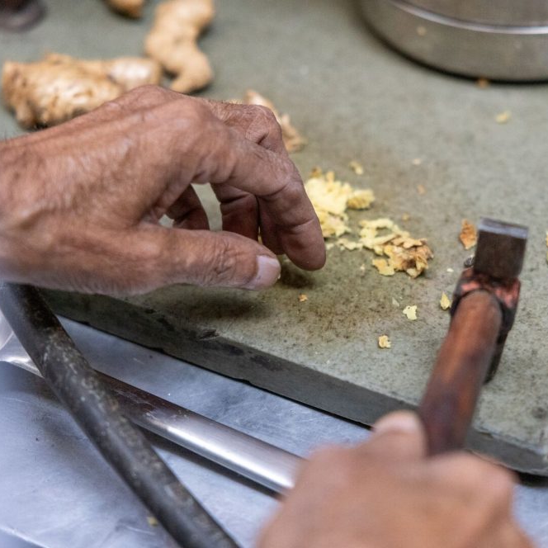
Prompt: Which one is more in the foreground, the metal spoon seen at x=139, y=406 or the ginger root seen at x=69, y=85?
Response: the metal spoon

Prompt: The point at x=503, y=288 or the point at x=61, y=2: which one is nearer the camera?
Response: the point at x=503, y=288

Prompt: Could you estimate how far the point at x=366, y=96 is from the camera? (Unit: inches)
Response: 35.2 inches

Prompt: How far into the scene is the point at x=23, y=103, counting from the camera? (Unit: inches)
Response: 33.1 inches

